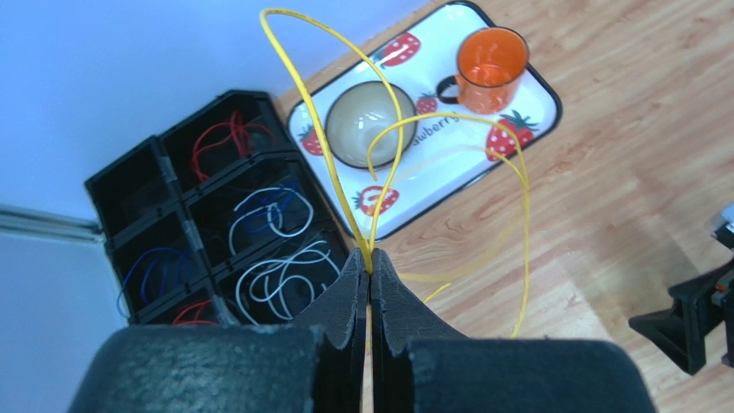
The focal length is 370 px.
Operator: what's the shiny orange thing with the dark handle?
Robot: a mug
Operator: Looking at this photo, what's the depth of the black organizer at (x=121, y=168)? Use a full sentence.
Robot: The scene depth at the black organizer at (x=121, y=168) is 22.8 inches.
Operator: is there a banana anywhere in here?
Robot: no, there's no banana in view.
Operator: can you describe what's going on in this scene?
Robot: a black gripper is holding a yellow cable or cord over a wooden surface. behind it there's a white tray with strawberry pictures holding a bowl and an orange mug, next to a black organizer with red, blue and white cords in its compartments. part of another black device shows at the right edge.
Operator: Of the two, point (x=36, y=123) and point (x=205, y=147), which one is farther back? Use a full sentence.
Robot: Between point (x=205, y=147) and point (x=36, y=123), the one that lies farther from the camera is point (x=205, y=147).
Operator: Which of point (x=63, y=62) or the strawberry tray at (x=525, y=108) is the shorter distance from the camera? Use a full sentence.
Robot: Of the strawberry tray at (x=525, y=108) and point (x=63, y=62), the one nearer the lens is point (x=63, y=62).
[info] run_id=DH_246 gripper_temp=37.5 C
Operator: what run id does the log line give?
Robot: DH_246
